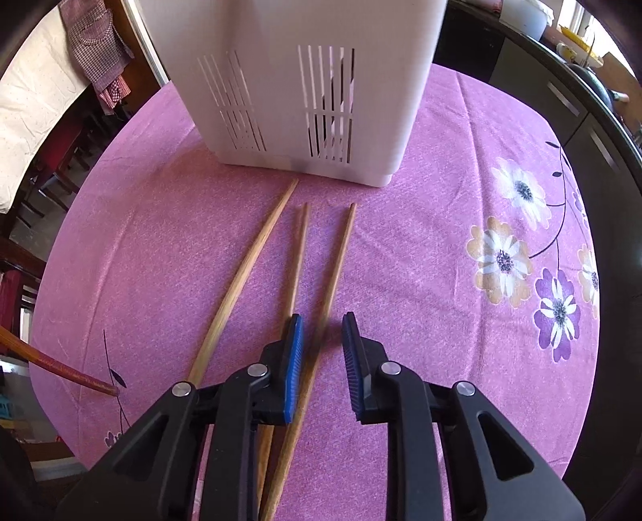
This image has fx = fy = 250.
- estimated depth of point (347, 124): 110 mm
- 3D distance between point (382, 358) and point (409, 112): 109 mm
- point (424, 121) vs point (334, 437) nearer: Point (334, 437)
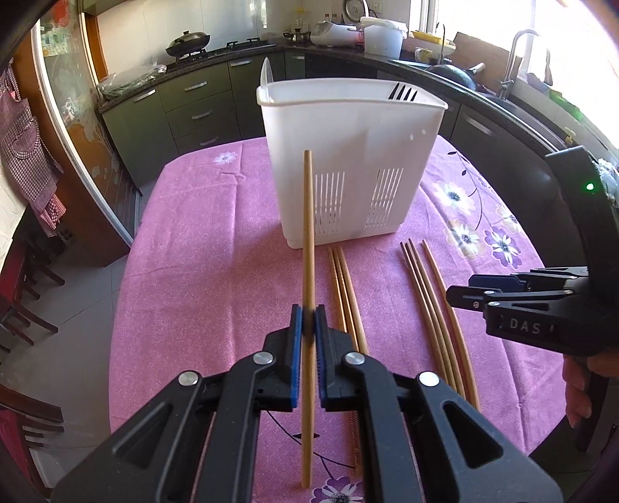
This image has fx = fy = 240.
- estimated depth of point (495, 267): 232 mm
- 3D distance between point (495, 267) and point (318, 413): 263 mm
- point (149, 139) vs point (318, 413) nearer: Point (318, 413)
